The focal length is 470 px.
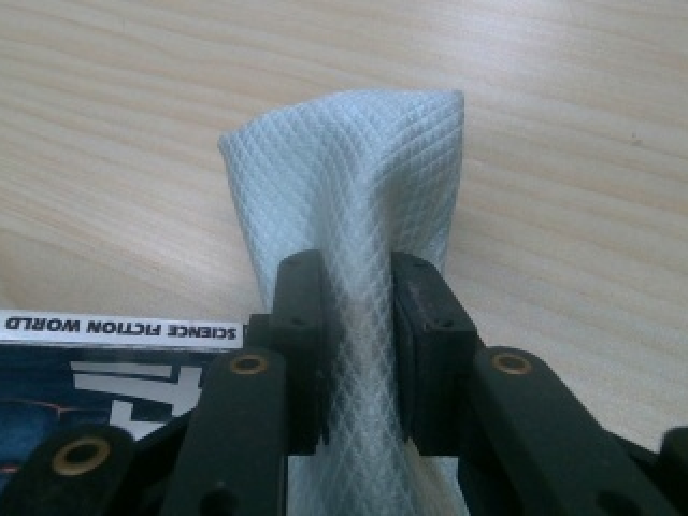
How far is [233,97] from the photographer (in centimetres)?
18.0

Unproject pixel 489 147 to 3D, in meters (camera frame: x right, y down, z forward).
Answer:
(0.049, -0.038, 0.163)

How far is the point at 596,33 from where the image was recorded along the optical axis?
180mm

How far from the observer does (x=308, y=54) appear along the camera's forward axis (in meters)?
0.186

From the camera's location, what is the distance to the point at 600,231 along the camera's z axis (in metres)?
0.149

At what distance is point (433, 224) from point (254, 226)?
0.046 m

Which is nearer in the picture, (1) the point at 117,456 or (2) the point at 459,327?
(1) the point at 117,456

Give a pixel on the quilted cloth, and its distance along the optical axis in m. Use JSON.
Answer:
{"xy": [353, 181], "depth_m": 0.098}

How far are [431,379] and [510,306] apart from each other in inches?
2.88

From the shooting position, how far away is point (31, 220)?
0.538ft

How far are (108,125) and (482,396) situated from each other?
0.175m

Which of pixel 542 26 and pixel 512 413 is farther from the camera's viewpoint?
pixel 542 26

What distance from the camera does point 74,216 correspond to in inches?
6.44

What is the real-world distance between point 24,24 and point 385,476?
0.250 meters

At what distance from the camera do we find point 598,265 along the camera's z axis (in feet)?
0.475

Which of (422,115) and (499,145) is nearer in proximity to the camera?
(422,115)

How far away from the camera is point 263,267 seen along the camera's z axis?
12.2cm

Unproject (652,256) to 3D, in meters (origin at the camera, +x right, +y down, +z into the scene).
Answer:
(0.091, 0.000, 0.145)
